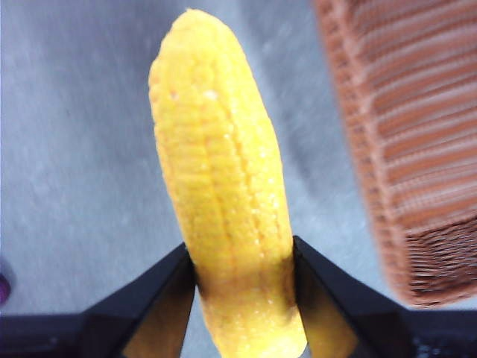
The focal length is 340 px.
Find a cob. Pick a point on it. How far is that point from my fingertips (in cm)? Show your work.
Where the fingertips would meet: at (243, 247), depth: about 13.3 cm
Cob: at (224, 187), depth: about 15.1 cm
Forward = object depth - fingertip depth = 15.1 - 13.3 = 1.8 cm
Right of the fingertips: about -0.9 cm
Down from the fingertips: about -2.3 cm
Total distance = sqrt(forward^2 + right^2 + down^2) = sqrt(1.8^2 + (-0.9)^2 + (-2.3)^2) = 3.1 cm
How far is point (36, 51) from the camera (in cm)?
39.6
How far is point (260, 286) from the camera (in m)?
0.162
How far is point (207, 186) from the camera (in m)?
0.151
